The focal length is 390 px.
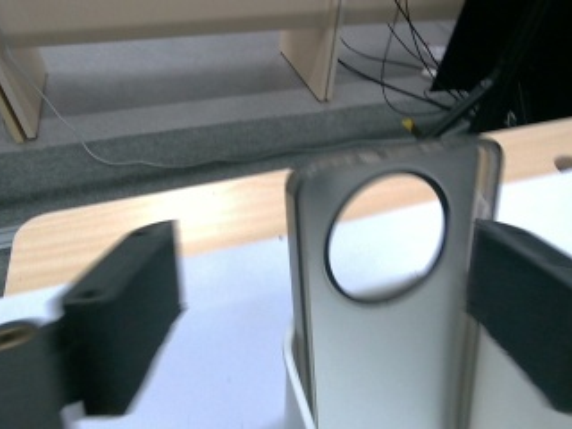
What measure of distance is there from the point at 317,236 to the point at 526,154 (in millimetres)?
413

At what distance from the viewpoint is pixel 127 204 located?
34.9cm

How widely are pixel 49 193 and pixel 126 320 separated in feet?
4.704

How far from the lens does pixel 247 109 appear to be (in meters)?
1.697

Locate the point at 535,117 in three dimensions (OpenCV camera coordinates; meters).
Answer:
(0.860, -0.336, 1.313)

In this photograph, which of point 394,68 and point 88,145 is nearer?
point 88,145

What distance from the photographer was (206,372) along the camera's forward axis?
8.93 inches

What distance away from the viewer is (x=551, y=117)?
4.104 feet

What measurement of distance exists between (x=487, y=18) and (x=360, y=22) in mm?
485

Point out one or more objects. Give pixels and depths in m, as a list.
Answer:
- grey phone case [379,349]: 0.148 m

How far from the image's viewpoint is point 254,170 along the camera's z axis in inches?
55.60

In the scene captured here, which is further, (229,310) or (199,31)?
(199,31)

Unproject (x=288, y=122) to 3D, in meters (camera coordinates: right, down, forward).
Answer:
(0.012, -0.388, 1.637)

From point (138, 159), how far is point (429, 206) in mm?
1291

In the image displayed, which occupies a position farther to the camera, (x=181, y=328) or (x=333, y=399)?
(x=181, y=328)

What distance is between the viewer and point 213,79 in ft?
6.144

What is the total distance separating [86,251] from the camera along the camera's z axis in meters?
0.310

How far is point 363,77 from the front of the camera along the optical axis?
77.31 inches
